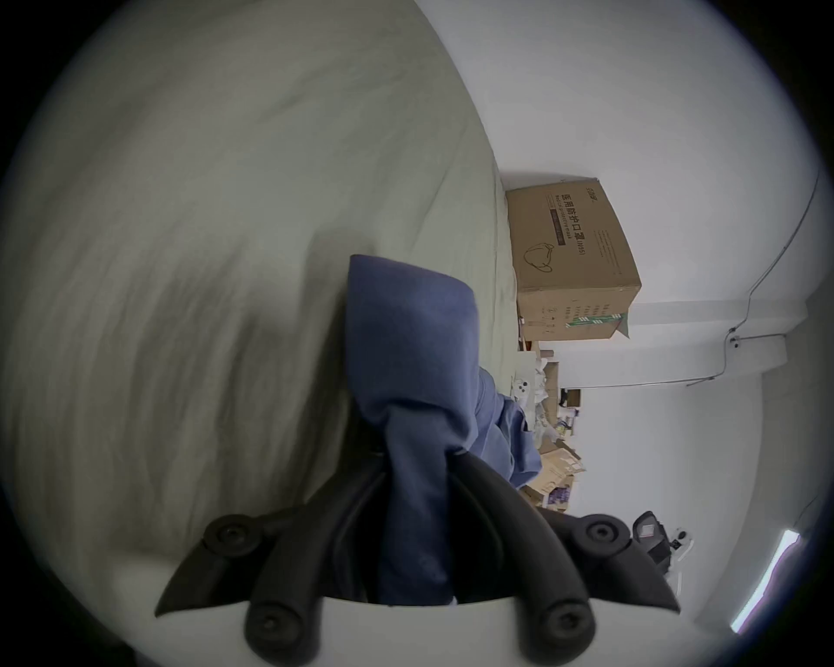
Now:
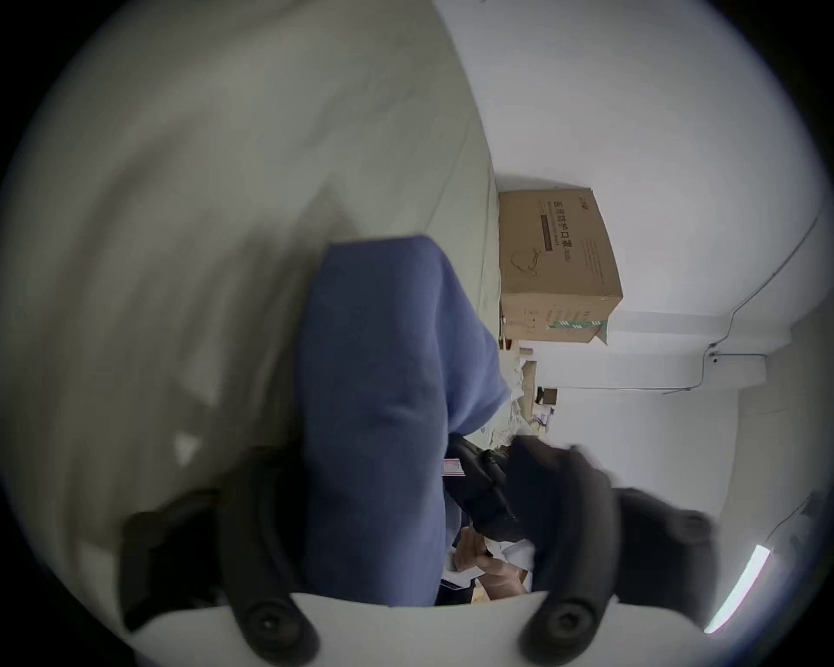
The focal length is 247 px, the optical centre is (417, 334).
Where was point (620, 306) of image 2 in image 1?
[639, 297]
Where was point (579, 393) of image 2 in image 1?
[603, 392]
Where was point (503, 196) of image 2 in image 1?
[510, 194]
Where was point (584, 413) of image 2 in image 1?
[609, 411]
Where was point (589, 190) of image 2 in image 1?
[596, 180]
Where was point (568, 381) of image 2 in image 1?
[591, 380]
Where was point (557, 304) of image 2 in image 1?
[575, 299]
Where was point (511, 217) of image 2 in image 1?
[521, 215]
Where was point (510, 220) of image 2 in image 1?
[519, 218]
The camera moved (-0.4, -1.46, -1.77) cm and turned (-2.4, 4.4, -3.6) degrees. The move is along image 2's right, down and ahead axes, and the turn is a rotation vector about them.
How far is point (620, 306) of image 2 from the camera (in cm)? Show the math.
Same point in image 1: (639, 297)
Lens distortion: too large to triangulate
Depth ≈ 170.7 cm
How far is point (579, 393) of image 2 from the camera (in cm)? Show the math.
Same point in image 1: (603, 392)
Lens distortion: too large to triangulate
Depth ≈ 275.5 cm
